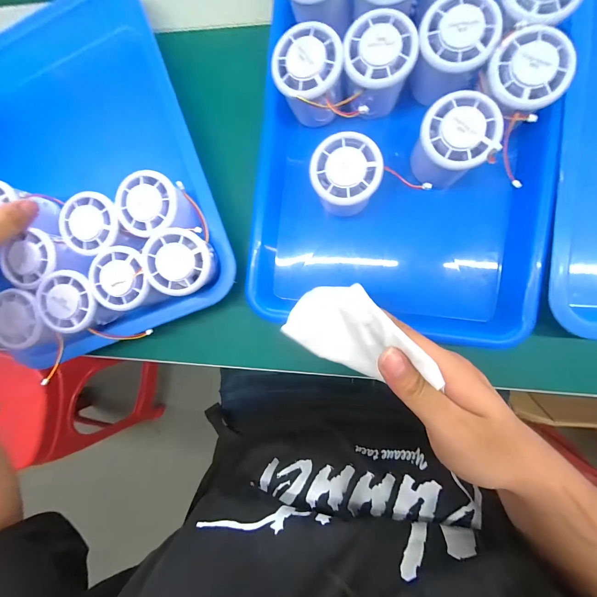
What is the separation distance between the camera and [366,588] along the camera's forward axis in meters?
0.202

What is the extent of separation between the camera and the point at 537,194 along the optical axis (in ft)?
0.805

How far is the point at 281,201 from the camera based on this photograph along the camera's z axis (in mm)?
298

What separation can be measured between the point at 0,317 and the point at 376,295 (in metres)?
0.360

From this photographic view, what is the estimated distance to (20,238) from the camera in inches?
10.93

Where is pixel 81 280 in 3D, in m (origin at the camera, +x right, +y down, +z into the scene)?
(-0.194, -0.016, 0.268)

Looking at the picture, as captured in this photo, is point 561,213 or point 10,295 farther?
point 561,213

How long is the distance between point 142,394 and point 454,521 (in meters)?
0.996

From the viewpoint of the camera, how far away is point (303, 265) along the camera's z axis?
0.300 metres

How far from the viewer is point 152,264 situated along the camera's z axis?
257 millimetres

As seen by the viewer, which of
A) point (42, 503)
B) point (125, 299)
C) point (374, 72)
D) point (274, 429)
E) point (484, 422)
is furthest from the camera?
point (42, 503)

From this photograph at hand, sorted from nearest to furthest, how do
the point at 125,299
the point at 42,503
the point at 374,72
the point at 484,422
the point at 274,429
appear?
the point at 484,422 < the point at 374,72 < the point at 125,299 < the point at 274,429 < the point at 42,503

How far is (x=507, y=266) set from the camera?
267 millimetres

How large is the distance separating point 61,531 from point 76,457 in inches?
36.40

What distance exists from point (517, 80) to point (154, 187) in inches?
11.47

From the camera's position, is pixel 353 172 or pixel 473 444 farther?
pixel 353 172

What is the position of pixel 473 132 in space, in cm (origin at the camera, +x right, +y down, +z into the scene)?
(12.8, -12.2, 21.9)

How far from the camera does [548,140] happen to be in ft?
0.795

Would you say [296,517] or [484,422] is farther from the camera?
[296,517]

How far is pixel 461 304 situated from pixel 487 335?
0.034 m

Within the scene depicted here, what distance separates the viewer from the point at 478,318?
0.889 feet

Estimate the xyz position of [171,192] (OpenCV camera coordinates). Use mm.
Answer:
(-109, -91, 258)

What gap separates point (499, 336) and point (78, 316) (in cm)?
37.0
